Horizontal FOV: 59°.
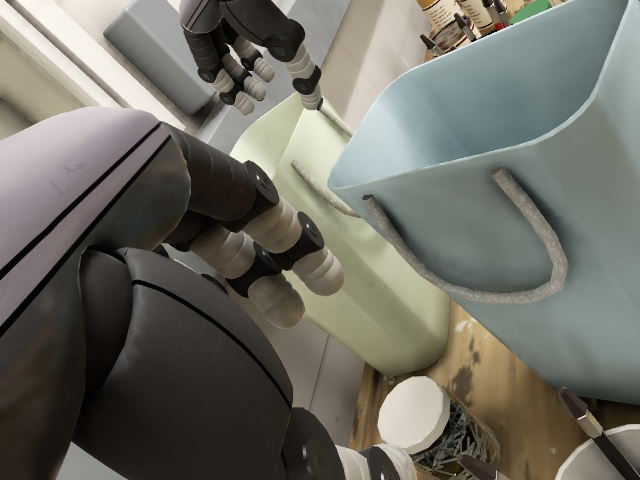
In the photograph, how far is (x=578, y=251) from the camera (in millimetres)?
322

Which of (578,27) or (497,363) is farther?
(497,363)

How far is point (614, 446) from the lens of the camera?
1.030 feet

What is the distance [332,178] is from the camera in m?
0.413

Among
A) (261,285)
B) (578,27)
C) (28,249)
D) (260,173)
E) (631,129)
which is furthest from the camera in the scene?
(578,27)

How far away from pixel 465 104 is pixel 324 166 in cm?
17.0

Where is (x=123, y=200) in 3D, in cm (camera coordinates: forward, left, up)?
(9.0, 3.1, 0.6)

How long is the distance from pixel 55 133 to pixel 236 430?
0.056m

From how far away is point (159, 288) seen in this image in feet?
0.254

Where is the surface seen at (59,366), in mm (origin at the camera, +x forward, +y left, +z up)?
(62, 28, -14)

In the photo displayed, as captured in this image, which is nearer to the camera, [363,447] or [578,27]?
[578,27]

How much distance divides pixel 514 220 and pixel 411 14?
57.17 inches

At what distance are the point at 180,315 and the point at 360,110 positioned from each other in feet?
3.739

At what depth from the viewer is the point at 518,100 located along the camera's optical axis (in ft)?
1.349

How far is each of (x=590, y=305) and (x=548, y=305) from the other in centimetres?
3.0

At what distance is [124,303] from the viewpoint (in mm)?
75

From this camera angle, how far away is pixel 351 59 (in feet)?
4.039

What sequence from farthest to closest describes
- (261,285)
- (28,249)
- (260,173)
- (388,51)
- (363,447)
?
1. (388,51)
2. (363,447)
3. (261,285)
4. (260,173)
5. (28,249)

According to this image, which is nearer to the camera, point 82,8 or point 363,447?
point 363,447

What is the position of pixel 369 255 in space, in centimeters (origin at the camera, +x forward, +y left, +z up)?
(57.8, -5.1, -1.6)

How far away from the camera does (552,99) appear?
39.6 centimetres

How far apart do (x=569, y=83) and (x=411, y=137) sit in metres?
0.129

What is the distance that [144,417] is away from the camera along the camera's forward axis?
0.074 meters
